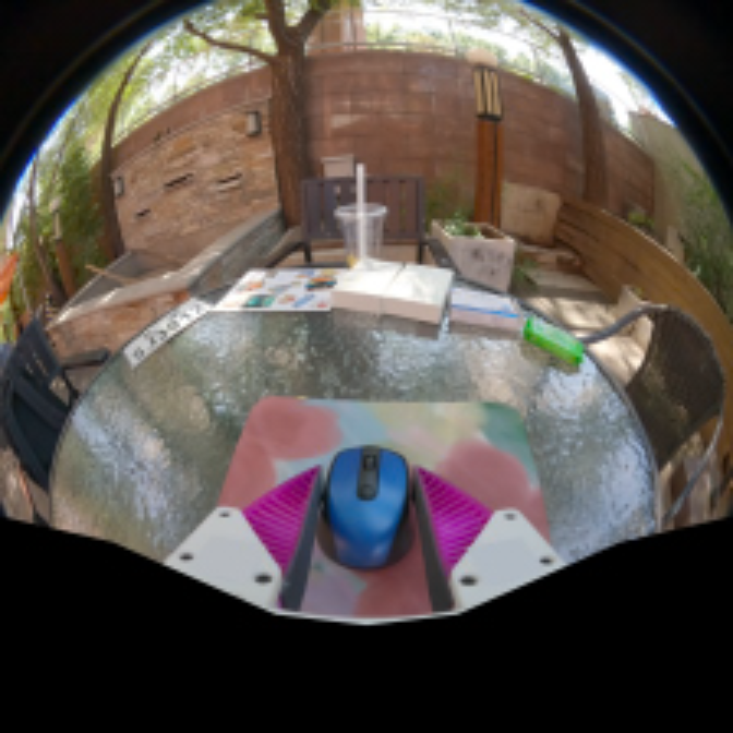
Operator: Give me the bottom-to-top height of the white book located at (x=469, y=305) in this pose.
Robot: 1.8cm.
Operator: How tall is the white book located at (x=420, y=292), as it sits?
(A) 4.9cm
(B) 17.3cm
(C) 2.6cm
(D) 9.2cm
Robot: (C) 2.6cm
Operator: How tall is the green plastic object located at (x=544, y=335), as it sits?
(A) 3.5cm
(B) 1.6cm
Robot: (B) 1.6cm
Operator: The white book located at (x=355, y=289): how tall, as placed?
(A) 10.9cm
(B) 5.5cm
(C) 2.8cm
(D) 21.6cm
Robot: (C) 2.8cm
